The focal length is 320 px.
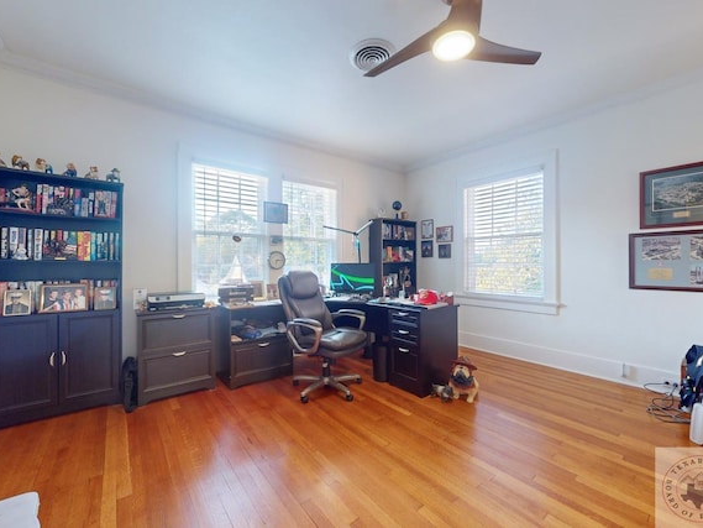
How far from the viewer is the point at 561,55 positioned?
2322 millimetres

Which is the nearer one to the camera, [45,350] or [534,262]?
[45,350]

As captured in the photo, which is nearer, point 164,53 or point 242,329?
point 164,53

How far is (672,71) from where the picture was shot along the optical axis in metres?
2.55

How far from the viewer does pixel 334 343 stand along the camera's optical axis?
2.64m

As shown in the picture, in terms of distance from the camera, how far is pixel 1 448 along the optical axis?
1.93 meters

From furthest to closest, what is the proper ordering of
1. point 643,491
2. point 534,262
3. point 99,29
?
1. point 534,262
2. point 99,29
3. point 643,491

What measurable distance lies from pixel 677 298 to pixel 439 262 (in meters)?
2.39

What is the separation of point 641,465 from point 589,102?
9.84 feet

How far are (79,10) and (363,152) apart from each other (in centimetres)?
301

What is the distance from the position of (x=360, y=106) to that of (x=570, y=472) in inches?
124

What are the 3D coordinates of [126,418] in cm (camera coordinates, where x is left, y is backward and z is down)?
(165, -233, 114)

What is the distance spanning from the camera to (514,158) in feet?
12.1

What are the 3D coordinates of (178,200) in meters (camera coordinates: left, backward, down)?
(1.68, -3.07, -0.61)

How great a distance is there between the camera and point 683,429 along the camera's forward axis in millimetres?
2151

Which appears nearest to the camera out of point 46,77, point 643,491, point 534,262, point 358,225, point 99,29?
point 643,491

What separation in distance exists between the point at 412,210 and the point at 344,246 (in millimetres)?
1333

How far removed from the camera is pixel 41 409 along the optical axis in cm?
226

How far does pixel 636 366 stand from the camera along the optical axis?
9.50 ft

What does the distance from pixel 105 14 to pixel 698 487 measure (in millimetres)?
4256

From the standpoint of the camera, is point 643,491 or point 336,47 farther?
point 336,47

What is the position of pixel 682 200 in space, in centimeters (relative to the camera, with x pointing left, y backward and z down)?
(-276, -267, -53)

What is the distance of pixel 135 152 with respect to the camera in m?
2.86
